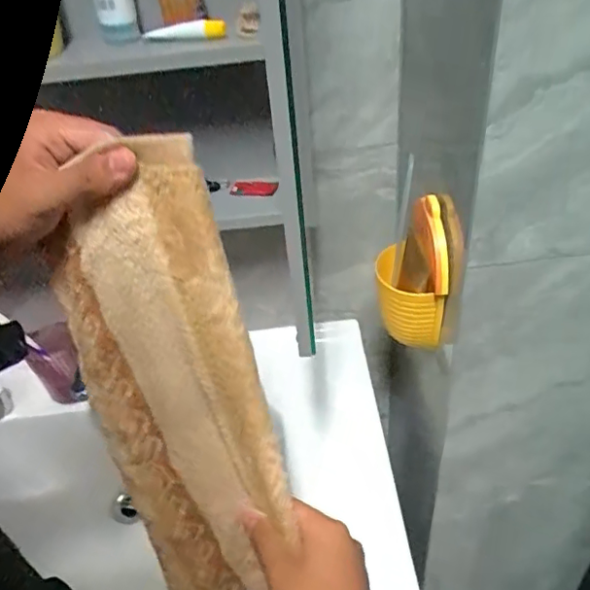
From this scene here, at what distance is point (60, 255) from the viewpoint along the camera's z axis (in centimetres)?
37.2

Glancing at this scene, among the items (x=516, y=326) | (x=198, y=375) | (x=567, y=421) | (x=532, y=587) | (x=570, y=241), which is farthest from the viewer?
(x=532, y=587)

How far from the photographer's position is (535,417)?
28.42 inches

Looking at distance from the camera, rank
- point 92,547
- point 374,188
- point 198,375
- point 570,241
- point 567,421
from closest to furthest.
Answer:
1. point 198,375
2. point 570,241
3. point 567,421
4. point 374,188
5. point 92,547

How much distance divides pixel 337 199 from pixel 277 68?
0.424 metres

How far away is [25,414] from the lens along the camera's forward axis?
3.009 feet

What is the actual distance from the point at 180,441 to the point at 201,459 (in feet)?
0.069

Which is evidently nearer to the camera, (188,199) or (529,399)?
(188,199)

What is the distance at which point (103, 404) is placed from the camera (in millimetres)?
414

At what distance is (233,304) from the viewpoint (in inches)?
13.77

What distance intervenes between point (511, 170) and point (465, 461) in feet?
1.618

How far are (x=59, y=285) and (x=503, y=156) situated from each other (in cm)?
38.1

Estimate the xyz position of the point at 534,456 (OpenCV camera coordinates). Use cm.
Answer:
(33.7, 22.7, 78.2)

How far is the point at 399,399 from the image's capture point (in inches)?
32.78

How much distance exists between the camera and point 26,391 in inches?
35.99

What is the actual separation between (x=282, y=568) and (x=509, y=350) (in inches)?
15.49

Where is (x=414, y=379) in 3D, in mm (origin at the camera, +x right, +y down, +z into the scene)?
(167, 118, 773)

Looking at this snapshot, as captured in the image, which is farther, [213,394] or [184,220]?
[213,394]

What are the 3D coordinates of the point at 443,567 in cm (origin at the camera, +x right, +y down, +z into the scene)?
(29.6, 54.2, 110.7)

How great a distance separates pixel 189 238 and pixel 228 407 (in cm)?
12.3

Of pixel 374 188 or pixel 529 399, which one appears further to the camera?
pixel 374 188

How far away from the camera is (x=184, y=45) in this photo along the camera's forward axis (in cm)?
60.5

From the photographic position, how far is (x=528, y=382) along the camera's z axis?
0.657m
